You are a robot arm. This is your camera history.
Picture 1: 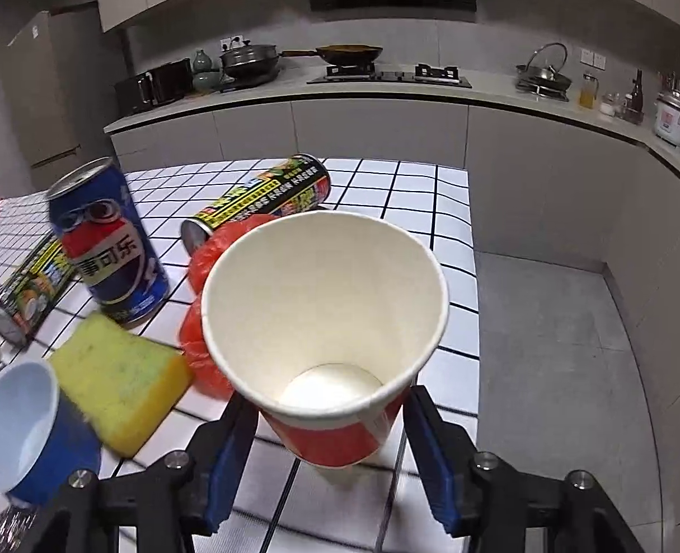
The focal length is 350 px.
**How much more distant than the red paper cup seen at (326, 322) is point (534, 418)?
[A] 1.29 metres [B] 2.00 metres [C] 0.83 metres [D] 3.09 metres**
[C] 0.83 metres

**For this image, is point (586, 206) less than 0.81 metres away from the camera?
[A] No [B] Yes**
[A] No

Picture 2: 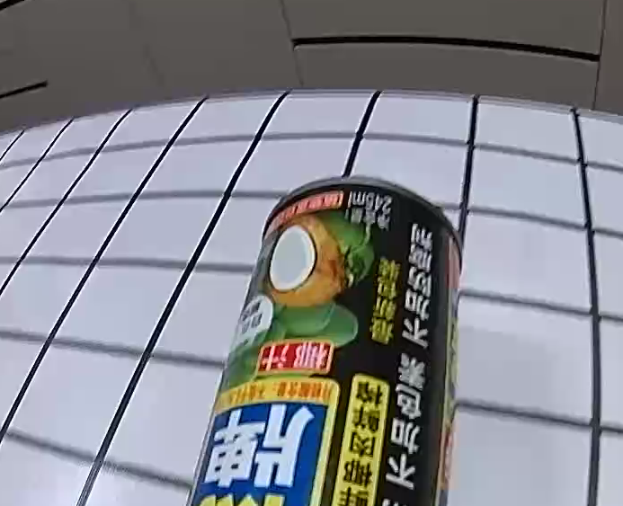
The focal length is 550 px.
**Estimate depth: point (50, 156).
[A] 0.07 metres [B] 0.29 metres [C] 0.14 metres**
[B] 0.29 metres

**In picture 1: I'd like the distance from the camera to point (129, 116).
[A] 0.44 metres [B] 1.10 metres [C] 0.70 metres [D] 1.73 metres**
[D] 1.73 metres

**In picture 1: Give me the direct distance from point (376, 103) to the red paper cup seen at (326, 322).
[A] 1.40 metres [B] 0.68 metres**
[A] 1.40 metres

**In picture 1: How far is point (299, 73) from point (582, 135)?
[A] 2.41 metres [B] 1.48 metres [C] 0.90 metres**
[B] 1.48 metres

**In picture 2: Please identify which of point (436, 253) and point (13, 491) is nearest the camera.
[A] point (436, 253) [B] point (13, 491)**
[A] point (436, 253)

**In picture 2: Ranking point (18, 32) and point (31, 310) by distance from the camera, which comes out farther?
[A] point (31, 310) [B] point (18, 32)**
[B] point (18, 32)

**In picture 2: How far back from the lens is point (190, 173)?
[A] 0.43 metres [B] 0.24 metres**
[B] 0.24 metres

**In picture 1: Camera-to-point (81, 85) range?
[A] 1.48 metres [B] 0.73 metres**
[A] 1.48 metres

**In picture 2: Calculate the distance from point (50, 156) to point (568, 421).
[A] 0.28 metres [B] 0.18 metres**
[A] 0.28 metres

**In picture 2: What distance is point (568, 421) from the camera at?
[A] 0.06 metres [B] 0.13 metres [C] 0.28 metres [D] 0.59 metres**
[B] 0.13 metres

